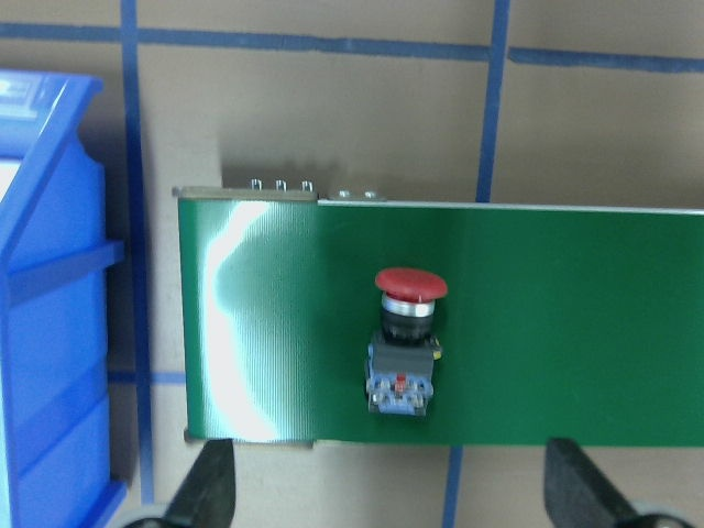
In the end effector's own frame, reaching the red button near (409, 285) takes a move of 17 mm right, 32 mm up and 129 mm forward.
